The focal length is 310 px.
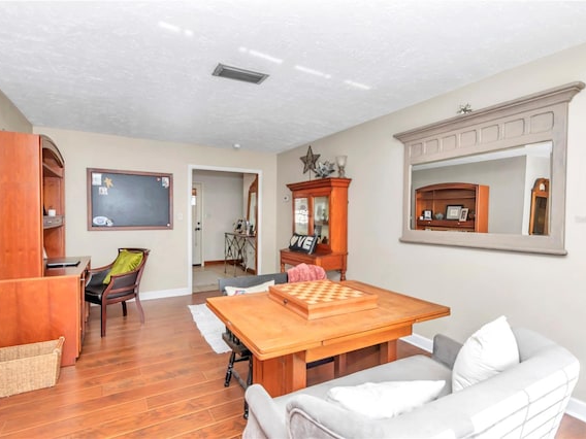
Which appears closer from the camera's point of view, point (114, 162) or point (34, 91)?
point (34, 91)

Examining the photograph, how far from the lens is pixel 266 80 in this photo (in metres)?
2.54

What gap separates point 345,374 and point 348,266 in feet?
5.99

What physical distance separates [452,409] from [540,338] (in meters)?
0.81

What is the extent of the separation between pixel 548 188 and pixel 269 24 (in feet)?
6.98

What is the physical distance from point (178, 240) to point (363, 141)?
10.0 feet

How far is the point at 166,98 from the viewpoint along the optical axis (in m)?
2.88

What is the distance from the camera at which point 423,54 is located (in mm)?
2142

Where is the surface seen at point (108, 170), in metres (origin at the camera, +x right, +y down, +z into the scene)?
(-2.53, -0.67, 4.22)

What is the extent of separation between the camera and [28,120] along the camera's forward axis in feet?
11.5

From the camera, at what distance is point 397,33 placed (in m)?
1.89

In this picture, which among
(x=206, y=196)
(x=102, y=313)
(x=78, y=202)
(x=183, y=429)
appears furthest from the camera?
(x=206, y=196)

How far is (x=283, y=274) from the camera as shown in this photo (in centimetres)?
281

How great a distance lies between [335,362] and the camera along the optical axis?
2.26 metres

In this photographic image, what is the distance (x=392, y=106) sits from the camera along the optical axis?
3162 mm

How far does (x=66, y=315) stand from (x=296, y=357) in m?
2.13

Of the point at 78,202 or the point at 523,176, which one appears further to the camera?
the point at 78,202

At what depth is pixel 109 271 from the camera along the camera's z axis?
12.5 feet

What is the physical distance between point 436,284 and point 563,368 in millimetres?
1863

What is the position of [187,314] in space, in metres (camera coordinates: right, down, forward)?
(-1.32, 1.19, 3.87)

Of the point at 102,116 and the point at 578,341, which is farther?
the point at 102,116

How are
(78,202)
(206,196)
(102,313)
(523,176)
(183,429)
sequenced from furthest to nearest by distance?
(206,196), (78,202), (102,313), (523,176), (183,429)

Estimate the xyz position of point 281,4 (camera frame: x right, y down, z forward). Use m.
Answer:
(-0.06, -1.10, 1.61)
